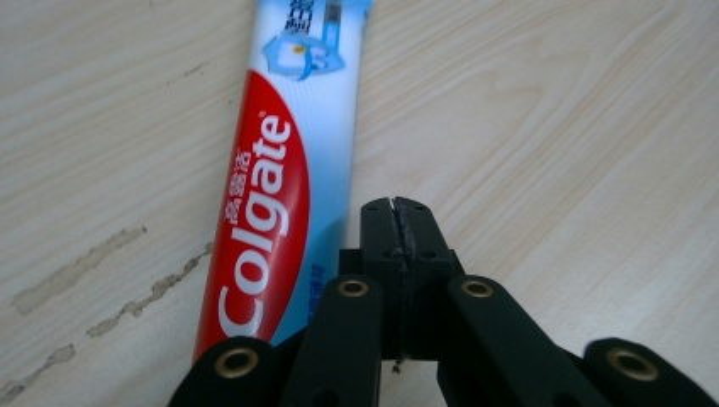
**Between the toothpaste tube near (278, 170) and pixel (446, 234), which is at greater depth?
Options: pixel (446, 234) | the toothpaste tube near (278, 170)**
pixel (446, 234)

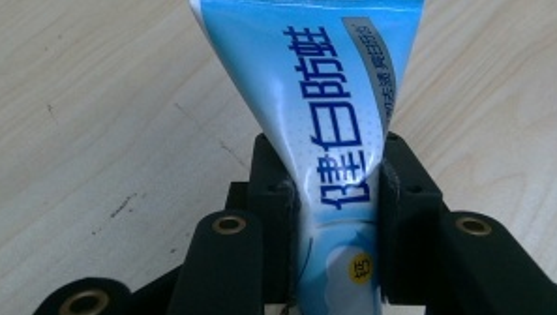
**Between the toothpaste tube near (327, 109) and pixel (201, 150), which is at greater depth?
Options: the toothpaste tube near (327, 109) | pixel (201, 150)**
pixel (201, 150)

